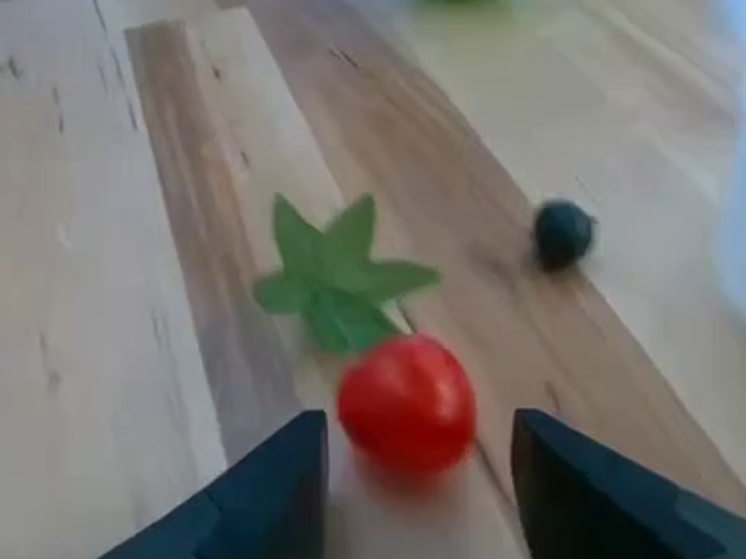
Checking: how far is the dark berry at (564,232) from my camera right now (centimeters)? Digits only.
14.3
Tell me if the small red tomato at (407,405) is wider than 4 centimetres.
No
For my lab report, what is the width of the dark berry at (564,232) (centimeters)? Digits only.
1.4
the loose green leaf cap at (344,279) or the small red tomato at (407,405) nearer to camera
small red tomato
